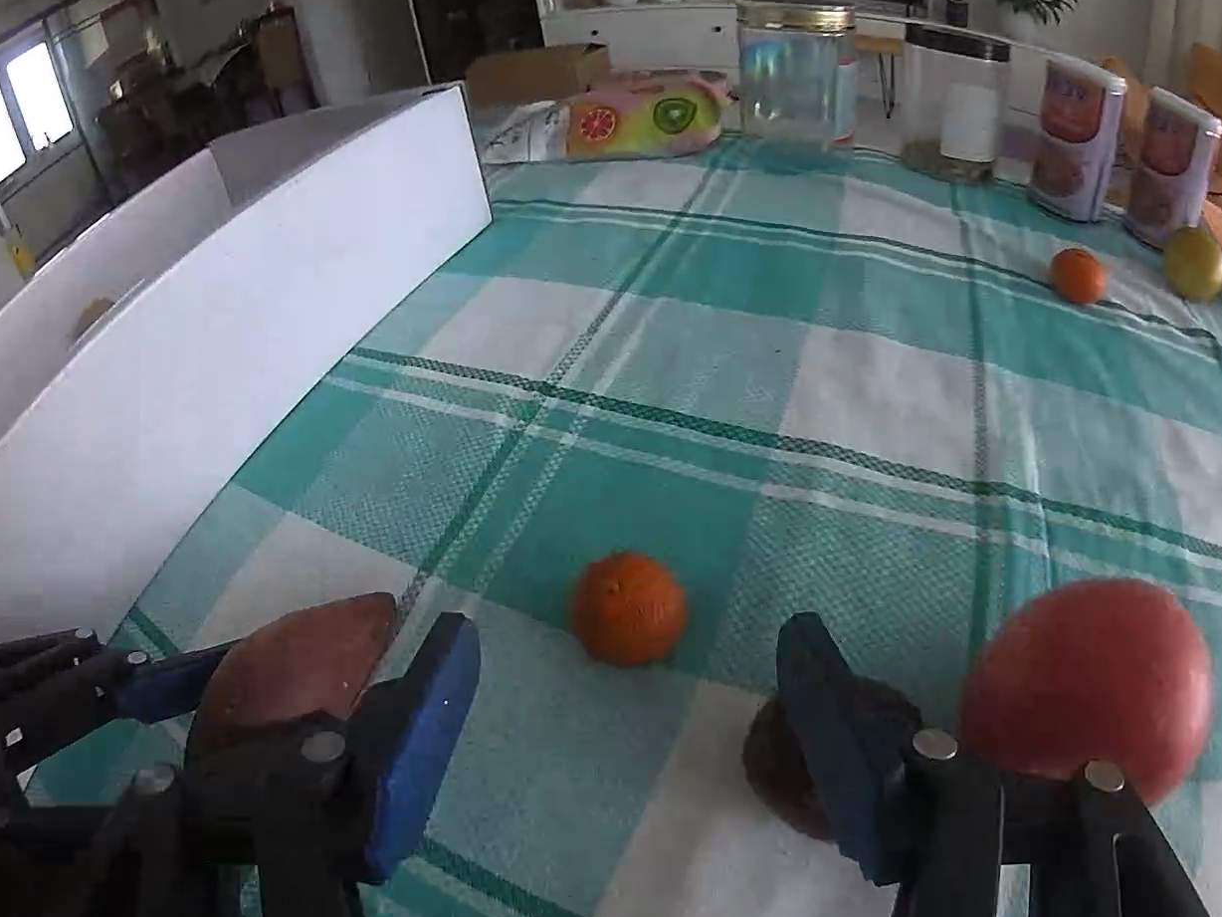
Prompt: Give me the width of the tangerine at 629,606, please.
Response: Around 1.3 inches, I'd say.

Prompt: How far off is the tangerine at 629,606 from whoever took this picture?
Response: Its depth is about 6.3 inches.

